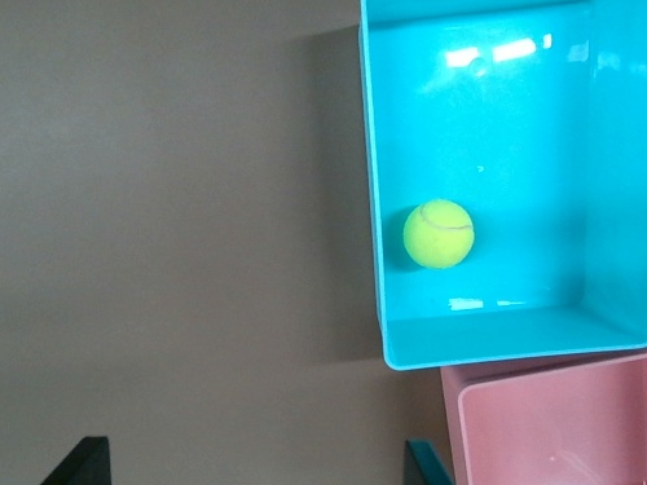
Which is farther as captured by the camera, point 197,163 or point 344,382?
point 344,382

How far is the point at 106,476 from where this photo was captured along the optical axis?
0.141 metres

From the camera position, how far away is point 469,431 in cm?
55.8

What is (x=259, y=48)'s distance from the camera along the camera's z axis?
484 millimetres

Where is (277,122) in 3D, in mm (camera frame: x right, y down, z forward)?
(-45, -117, 495)

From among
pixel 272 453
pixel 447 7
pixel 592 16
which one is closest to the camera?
pixel 447 7

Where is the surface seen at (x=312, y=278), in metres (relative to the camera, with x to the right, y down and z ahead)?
(-0.012, 0.038, 0.521)

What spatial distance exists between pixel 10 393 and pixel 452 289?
19.45 inches

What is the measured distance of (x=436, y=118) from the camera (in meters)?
0.505

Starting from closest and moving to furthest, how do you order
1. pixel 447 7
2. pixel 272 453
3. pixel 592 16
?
pixel 447 7, pixel 592 16, pixel 272 453

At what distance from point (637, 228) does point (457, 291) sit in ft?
0.556

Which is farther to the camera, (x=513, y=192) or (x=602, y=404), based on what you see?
(x=602, y=404)

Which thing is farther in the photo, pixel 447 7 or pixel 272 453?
pixel 272 453

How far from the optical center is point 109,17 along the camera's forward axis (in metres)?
0.471

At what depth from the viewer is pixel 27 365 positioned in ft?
1.699

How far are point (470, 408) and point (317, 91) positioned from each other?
1.230ft

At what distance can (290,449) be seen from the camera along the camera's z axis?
0.548m

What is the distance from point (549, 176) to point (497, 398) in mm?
244

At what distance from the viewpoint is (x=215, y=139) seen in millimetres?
494

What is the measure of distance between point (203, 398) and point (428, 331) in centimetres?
25.2

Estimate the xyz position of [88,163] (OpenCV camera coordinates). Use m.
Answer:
(-0.235, -0.079, 0.490)

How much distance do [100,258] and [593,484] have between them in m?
0.607

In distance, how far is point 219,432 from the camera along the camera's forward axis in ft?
1.775
